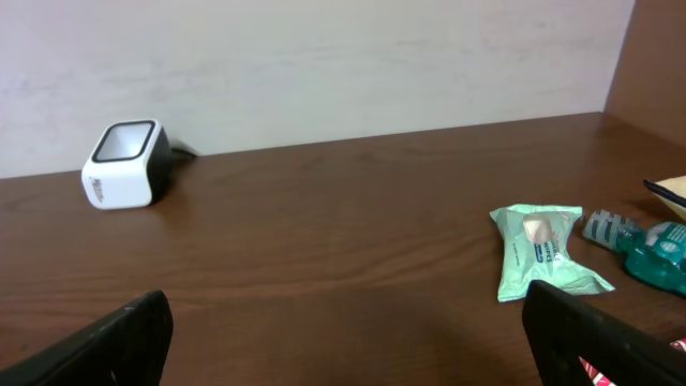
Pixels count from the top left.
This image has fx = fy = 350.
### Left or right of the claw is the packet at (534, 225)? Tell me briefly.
Right, I think.

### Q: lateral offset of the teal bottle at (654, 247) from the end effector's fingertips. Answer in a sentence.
My estimate is 26.3cm to the right.

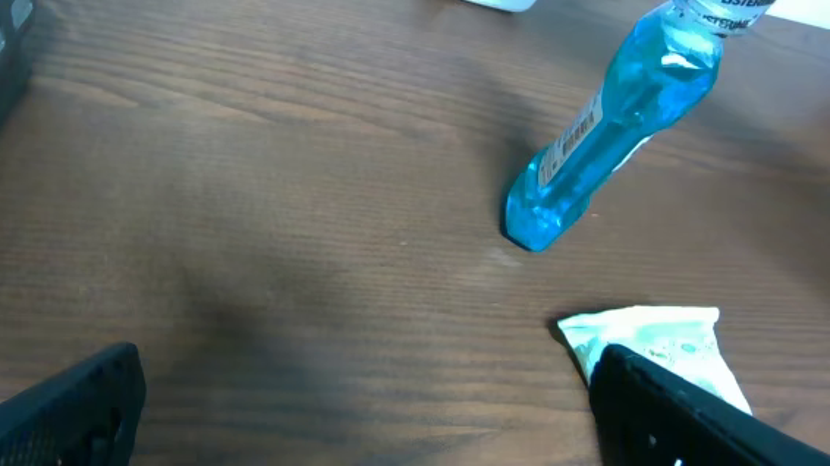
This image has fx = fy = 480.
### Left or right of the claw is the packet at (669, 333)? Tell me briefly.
Right, I think.

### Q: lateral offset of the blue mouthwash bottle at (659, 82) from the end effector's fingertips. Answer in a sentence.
My estimate is 12.1cm to the right.

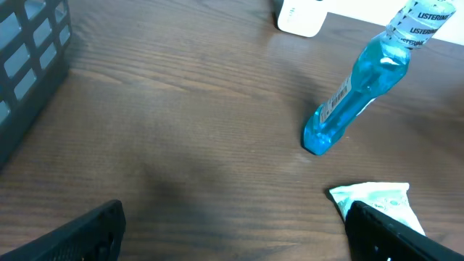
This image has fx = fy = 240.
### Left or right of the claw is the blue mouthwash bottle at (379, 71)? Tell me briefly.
Right, I think.

